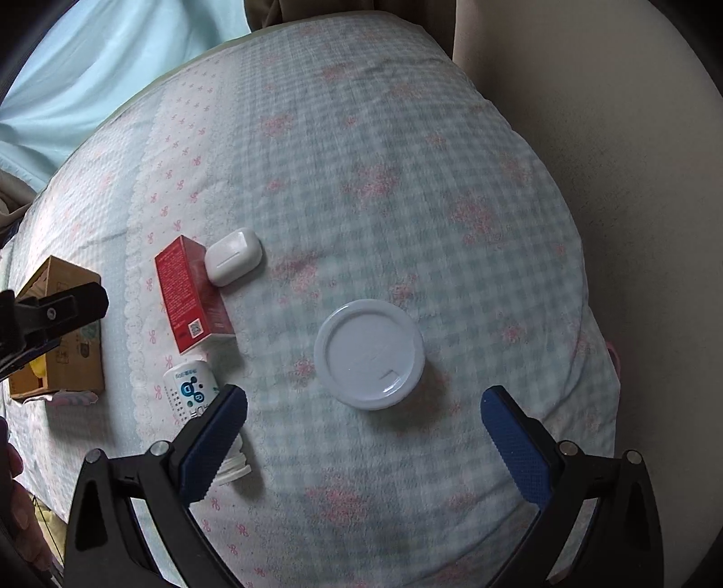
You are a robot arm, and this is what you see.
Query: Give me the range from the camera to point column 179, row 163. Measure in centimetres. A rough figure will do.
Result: approx. 27 cm
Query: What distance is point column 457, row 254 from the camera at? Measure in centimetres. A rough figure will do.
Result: approx. 22 cm
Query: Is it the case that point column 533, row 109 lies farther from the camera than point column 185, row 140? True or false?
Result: true
